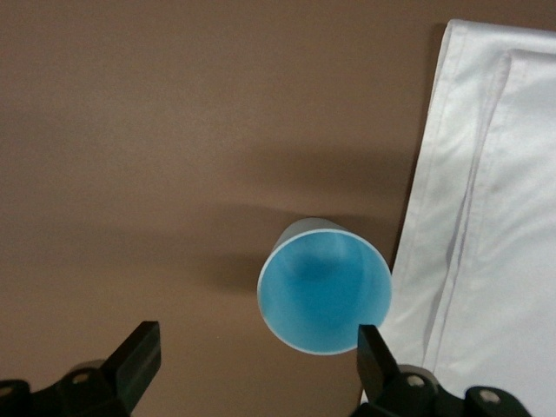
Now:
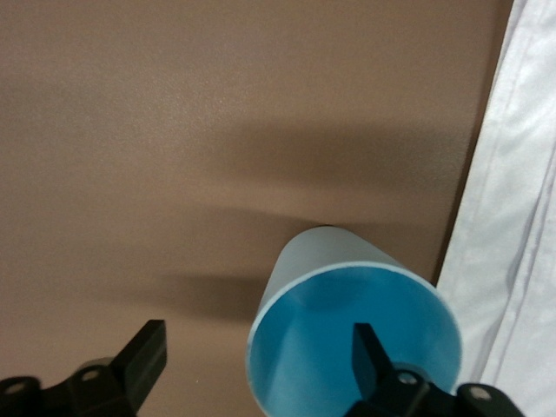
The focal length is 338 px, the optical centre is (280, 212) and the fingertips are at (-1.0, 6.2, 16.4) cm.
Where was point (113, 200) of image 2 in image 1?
[159, 199]
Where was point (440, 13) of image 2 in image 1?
[389, 70]
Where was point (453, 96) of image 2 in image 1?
[400, 126]
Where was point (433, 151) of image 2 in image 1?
[388, 164]
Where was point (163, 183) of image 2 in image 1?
[196, 187]
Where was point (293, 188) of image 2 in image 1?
[289, 191]
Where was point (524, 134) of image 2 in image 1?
[451, 151]
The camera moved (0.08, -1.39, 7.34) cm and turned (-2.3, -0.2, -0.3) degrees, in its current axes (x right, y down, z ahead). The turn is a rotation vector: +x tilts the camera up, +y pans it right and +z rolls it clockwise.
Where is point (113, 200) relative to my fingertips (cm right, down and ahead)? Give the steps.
Same point in image 1: (159, 199)
Lens distortion: small
Without the rotation = (159, 199) rotated by (2.3, 0.2, 0.3) degrees = (160, 185)
Shift in x = 160 − 113 = 47 px
Pixels from centre = 160 − 280 = -120 px
Depth = (focal length × move right − pixels from centre × move ahead) ÷ shift = (338 × 0.08 − (-120) × 7.34) ÷ 47 = (27.04 − (-880.8)) ÷ 47 = 907.84 ÷ 47 = 19.3 cm
Right of the camera = (x − centre x) × depth ÷ focal length = (113 − 280) × 19.3 ÷ 338 = -9.5 cm
Down from the camera = (y − centre y) × depth ÷ focal length = (200 − 212) × 19.3 ÷ 338 = -0.7 cm
Offset = (right, down, depth) − fingertips = (-9.5, -0.7, 19.3) − (-1.0, 6.2, 16.4) = (-8.5, -6.9, 2.9) cm
Between the fingers? no
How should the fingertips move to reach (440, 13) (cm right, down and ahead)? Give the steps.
Same point in image 1: (389, 70)
Lens distortion: small
Without the rotation = (389, 70) rotated by (2.3, 0.2, 0.3) degrees = (393, 54)
Shift in x = 393 − 440 = -47 px
Pixels from centre = 393 − 280 = 113 px
Depth = (focal length × move right − pixels from centre × move ahead) ÷ shift = (338 × 0.08 − 113 × 7.34) ÷ (-47) = (27.04 − 829.42) ÷ (-47) = -802.38 ÷ (-47) = 17.1 cm
Right of the camera ≈ 8.2 cm
Down from the camera ≈ -10.2 cm
Offset = (right, down, depth) − fingertips = (8.2, -10.2, 17.1) − (-1.0, 6.2, 16.4) = (9.2, -16.4, 0.7) cm
Between the fingers? no
